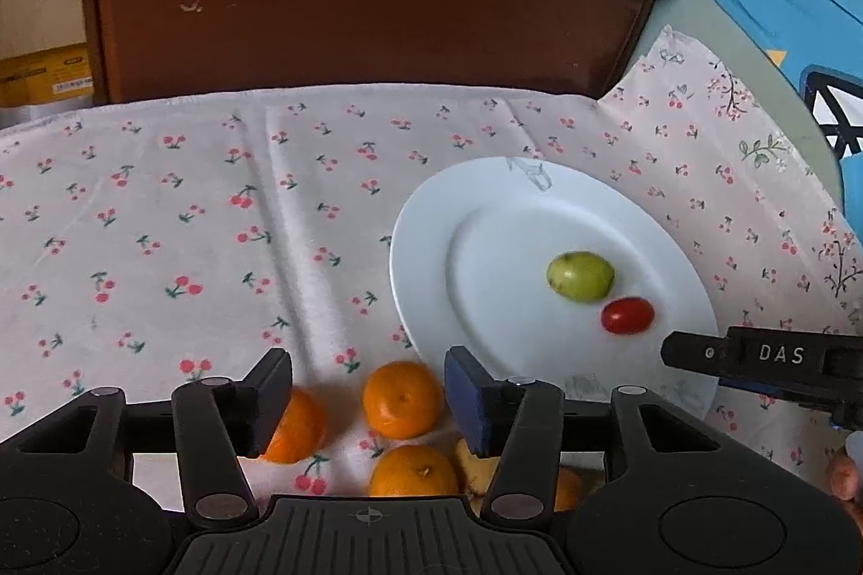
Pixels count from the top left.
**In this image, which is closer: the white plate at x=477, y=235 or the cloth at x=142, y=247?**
The cloth.

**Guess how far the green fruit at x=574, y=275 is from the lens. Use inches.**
10.0 in.

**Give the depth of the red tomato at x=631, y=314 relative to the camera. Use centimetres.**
23.9 cm.

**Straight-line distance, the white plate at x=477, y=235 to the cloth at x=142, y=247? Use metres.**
0.180 m.

